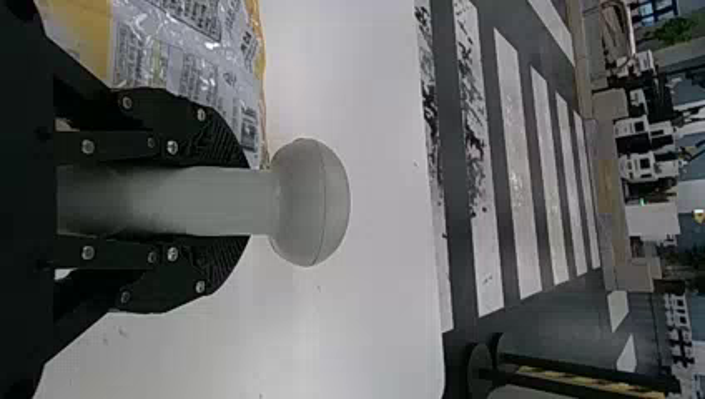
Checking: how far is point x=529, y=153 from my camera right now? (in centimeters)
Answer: 333
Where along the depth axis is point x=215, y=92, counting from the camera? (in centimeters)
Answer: 23
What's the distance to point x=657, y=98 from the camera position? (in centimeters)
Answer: 770
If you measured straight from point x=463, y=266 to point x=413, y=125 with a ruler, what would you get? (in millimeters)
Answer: 1798
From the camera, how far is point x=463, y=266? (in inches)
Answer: 84
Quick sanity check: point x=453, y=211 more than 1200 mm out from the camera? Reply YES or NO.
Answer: YES
